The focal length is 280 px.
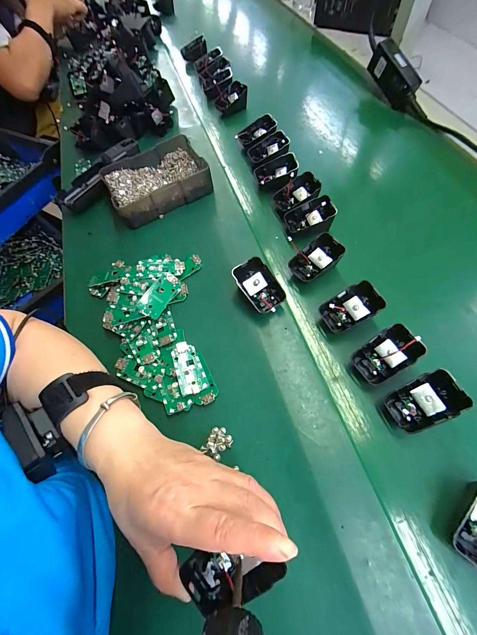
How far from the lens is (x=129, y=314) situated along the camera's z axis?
370 millimetres

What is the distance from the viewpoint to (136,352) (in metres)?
0.35

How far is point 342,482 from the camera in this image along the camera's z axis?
10.73 inches

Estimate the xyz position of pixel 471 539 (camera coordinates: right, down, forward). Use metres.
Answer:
(0.202, 0.193, 0.243)

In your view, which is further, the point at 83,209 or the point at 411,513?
the point at 83,209

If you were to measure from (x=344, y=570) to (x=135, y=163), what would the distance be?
61.1 cm

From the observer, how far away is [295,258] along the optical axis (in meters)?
0.38

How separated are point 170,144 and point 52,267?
1.299ft

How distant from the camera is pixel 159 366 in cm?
34.0

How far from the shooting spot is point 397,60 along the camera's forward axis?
0.53m

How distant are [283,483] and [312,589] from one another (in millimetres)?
81

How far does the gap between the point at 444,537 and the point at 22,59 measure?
109.1 cm

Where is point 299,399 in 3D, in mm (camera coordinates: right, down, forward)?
(68, 92, 312)

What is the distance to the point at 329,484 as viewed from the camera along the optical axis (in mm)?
272

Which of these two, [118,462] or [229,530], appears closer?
[229,530]

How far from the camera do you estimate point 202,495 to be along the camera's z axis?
182 mm

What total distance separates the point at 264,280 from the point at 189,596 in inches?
11.93

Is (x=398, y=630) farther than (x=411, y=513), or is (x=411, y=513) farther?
(x=411, y=513)

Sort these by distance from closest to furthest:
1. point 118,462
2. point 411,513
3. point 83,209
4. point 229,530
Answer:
point 229,530 < point 118,462 < point 411,513 < point 83,209

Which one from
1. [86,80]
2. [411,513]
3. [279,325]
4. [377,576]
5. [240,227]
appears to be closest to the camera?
[377,576]

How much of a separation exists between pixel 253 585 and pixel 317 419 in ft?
0.50

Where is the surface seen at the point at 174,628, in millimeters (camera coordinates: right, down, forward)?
(-56, 273, 246)

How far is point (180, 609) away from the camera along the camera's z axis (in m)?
0.26
